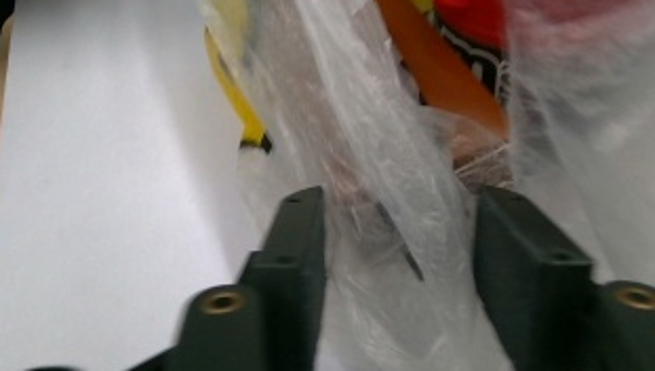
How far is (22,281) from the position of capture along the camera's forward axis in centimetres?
18.1

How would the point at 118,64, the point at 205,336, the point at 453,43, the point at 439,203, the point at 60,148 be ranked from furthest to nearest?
1. the point at 118,64
2. the point at 60,148
3. the point at 453,43
4. the point at 439,203
5. the point at 205,336

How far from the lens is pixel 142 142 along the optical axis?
8.44 inches

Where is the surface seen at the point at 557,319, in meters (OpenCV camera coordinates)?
(0.035, 0.020, 0.067)

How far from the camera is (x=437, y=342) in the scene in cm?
10.2

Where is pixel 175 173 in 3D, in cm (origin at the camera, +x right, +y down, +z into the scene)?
(-6.4, -0.5, 19.9)

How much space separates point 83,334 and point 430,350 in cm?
12.3

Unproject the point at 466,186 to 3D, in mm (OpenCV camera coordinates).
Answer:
(29, 0, 93)

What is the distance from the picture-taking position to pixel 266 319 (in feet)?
0.234

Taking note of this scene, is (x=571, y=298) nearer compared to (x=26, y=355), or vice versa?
(x=571, y=298)

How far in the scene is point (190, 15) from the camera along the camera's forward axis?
0.270 meters

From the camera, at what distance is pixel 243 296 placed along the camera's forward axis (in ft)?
0.220

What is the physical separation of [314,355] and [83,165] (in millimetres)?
176

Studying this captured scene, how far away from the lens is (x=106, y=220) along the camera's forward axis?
191 mm

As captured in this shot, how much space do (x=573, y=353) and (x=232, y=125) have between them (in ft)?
0.561

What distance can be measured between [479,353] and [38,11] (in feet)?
1.095

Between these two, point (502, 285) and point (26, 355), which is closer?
point (502, 285)

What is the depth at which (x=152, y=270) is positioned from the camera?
0.172 metres

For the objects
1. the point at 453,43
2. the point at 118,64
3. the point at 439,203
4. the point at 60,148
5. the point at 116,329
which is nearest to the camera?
the point at 439,203

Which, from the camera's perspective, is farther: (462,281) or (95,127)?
(95,127)

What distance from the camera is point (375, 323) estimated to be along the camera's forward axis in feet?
0.362

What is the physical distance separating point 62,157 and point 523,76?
20.6cm
